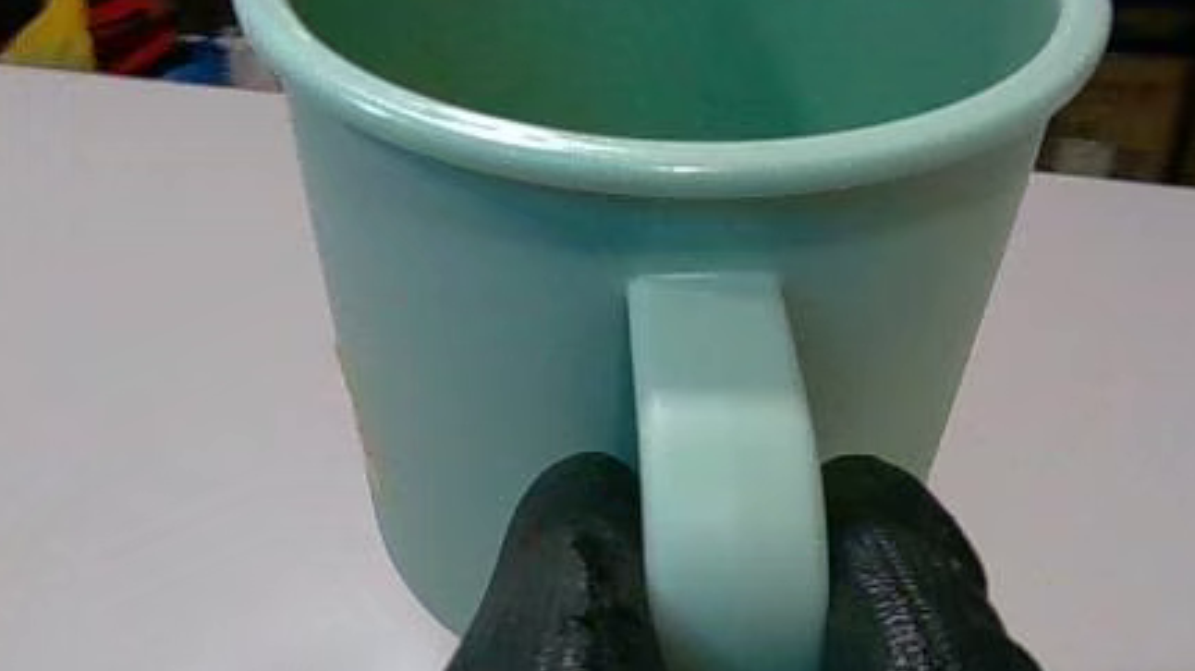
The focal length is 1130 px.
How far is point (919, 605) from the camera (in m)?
0.07
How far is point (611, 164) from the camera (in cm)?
8.1
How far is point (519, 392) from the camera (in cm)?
10.4
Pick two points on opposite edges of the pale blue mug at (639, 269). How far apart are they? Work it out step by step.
Actual span ≈ 7.0 cm
Edges: (295, 129), (952, 398)
Span in the image = √((952 - 295)² + (398 - 129)²) = 710 px
